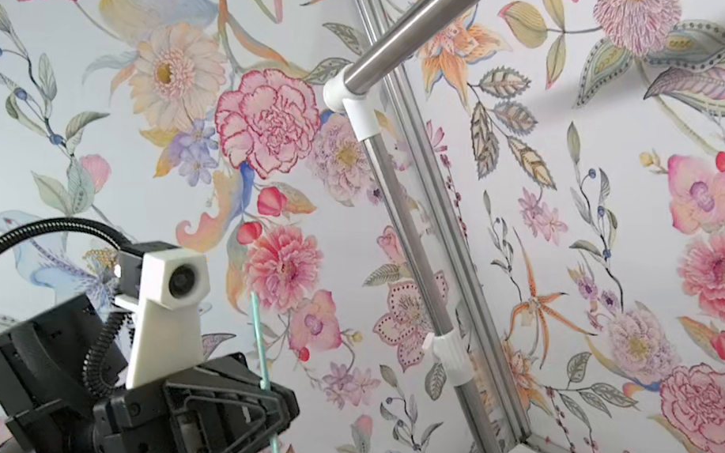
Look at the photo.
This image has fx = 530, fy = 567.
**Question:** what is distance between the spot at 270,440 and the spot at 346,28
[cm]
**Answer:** Close to 76.5 cm.

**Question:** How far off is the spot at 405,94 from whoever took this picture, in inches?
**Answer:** Maybe 37.7 in.

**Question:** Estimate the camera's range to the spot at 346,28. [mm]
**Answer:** It's about 954 mm away.

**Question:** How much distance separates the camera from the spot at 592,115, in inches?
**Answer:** The camera is 23.8 in from the spot at 592,115.

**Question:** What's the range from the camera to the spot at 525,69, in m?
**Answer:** The spot at 525,69 sits about 0.686 m away.

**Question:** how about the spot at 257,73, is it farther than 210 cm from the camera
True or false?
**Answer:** false

